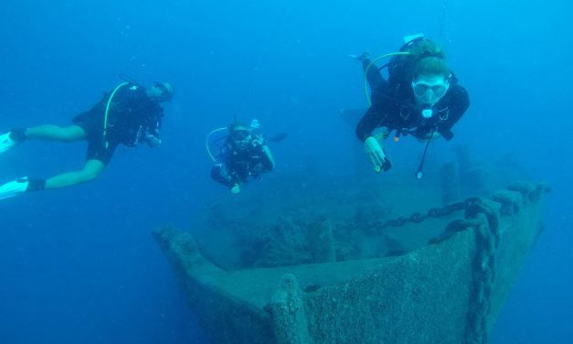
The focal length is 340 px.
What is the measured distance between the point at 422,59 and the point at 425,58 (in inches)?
1.2

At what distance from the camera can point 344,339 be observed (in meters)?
2.36

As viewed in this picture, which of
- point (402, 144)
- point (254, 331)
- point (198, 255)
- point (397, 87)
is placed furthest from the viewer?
point (402, 144)

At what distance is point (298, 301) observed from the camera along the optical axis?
200 cm

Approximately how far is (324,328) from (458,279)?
1850 millimetres

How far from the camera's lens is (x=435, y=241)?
126 inches

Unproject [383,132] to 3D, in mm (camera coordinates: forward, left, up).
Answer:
(3865, -1105, 454)

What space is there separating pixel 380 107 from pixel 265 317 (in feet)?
8.50

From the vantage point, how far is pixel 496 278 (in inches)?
167

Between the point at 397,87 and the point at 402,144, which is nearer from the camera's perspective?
the point at 397,87

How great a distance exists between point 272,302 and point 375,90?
9.38 feet

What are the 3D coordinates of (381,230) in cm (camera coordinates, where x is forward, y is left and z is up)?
(593, -166, -102)

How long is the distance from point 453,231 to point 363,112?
380 inches

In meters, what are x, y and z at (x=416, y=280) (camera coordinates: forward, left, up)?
(2.89, -1.11, -0.92)

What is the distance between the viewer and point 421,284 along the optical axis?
2951 millimetres

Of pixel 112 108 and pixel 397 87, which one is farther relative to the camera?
pixel 112 108

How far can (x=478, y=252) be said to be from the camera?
346cm

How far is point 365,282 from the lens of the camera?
97.6 inches

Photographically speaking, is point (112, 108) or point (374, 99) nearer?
point (374, 99)

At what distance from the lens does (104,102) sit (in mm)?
6680

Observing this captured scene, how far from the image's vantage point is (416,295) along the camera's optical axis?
292 centimetres

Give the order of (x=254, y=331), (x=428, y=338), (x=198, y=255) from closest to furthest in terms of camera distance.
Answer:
(x=254, y=331), (x=428, y=338), (x=198, y=255)

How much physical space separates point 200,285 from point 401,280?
7.78ft
